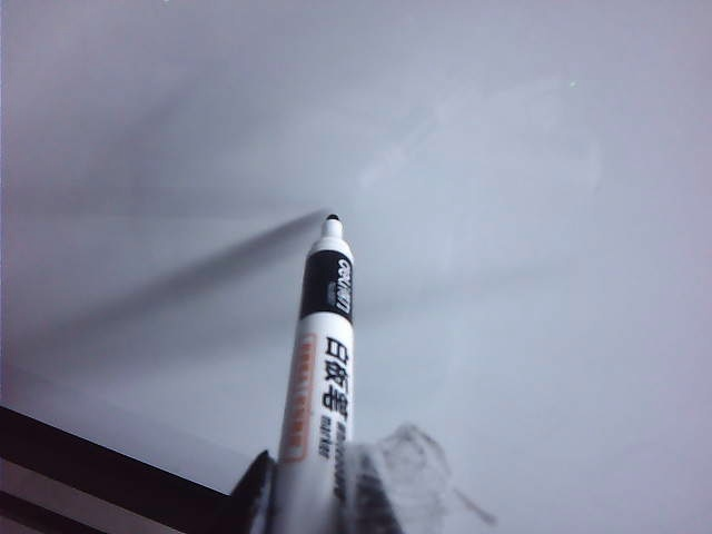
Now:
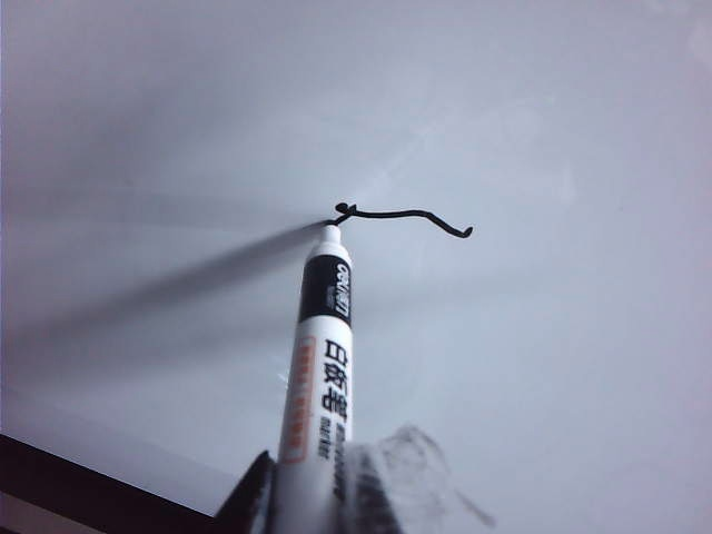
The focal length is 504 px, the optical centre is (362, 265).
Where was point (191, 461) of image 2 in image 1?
[212, 446]
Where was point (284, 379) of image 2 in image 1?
hidden
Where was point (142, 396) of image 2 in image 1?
[162, 383]
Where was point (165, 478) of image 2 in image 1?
[188, 462]
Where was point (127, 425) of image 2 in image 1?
[149, 411]
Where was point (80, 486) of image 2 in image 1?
[107, 468]
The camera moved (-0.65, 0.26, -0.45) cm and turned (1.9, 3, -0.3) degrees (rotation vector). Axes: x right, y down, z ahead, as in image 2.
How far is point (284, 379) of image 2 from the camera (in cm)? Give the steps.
Same point in image 1: hidden, so can't triangulate
Depth ≈ 25.3 cm
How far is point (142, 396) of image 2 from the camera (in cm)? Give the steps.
Same point in image 1: (162, 383)
Lens distortion: small
Without the rotation = (162, 383) rotated by (-1.9, -3, 0.3) degrees = (128, 403)
Disparity in x = 128 − 142 = -14 px
Pixels from centre = 128 − 362 = -234 px
Depth = (focal length × move right − pixels from centre × move ahead) / disparity = (504 × (-0.65) − (-234) × (-0.45)) / (-14) = (-327.6 − 105.3) / (-14) = -432.9 / (-14) = 30.9 cm
